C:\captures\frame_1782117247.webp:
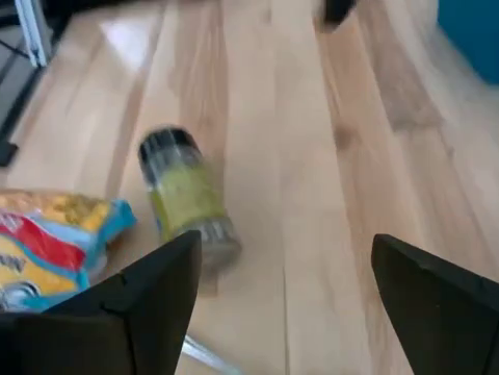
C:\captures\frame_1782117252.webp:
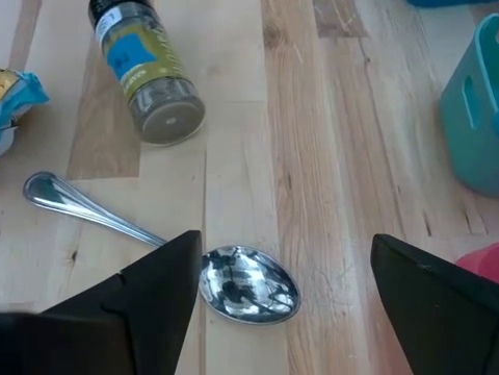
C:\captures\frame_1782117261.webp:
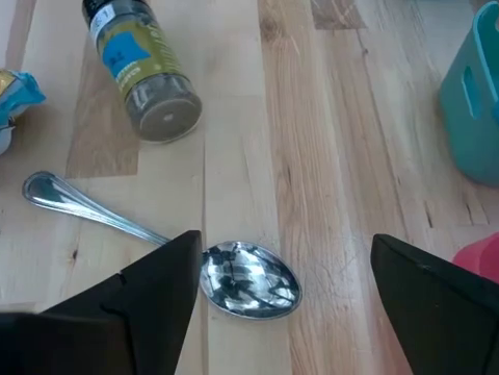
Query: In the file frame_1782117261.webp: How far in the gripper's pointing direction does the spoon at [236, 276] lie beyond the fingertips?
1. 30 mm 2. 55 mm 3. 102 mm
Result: 2
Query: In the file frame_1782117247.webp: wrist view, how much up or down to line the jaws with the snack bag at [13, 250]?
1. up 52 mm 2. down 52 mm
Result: 2
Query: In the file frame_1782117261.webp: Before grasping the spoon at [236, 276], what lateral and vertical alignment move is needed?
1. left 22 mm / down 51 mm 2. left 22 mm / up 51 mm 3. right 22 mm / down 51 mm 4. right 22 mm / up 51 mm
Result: 1
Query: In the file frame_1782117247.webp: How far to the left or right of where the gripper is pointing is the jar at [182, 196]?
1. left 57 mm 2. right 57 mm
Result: 1
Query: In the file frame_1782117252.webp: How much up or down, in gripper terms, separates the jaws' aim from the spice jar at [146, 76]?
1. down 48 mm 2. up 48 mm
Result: 2
